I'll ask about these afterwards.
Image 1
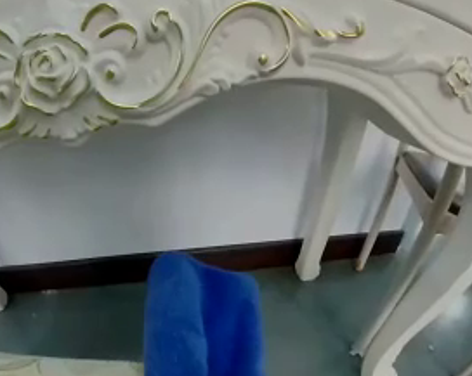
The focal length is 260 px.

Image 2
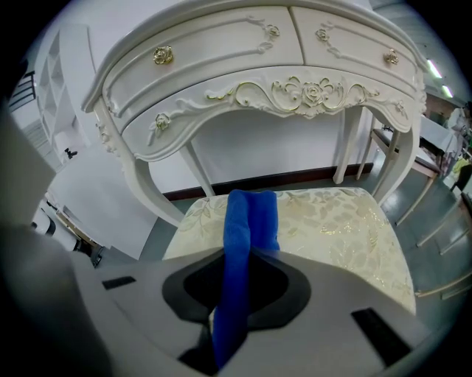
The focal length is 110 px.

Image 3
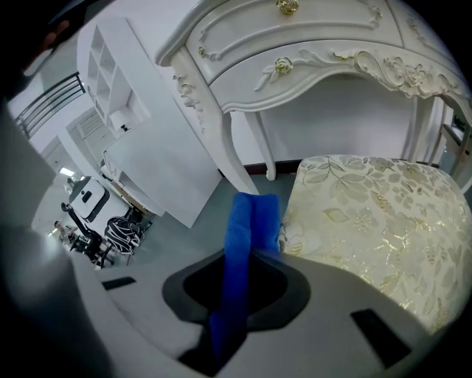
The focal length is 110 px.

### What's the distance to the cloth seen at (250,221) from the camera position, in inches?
~4.3 inches

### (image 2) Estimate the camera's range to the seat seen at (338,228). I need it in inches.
~3.9 inches

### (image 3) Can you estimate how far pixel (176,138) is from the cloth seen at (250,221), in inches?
~33.3 inches

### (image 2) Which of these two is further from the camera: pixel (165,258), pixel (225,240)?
pixel (165,258)

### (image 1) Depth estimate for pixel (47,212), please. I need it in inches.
~21.3 inches

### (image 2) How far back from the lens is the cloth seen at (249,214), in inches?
~4.5 inches

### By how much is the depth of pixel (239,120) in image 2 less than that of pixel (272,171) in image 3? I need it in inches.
7.8 inches

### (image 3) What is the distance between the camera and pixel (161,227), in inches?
~39.8 inches

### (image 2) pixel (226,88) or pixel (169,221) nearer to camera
pixel (226,88)

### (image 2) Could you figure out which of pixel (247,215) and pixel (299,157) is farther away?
pixel (299,157)

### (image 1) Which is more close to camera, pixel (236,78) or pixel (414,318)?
pixel (236,78)

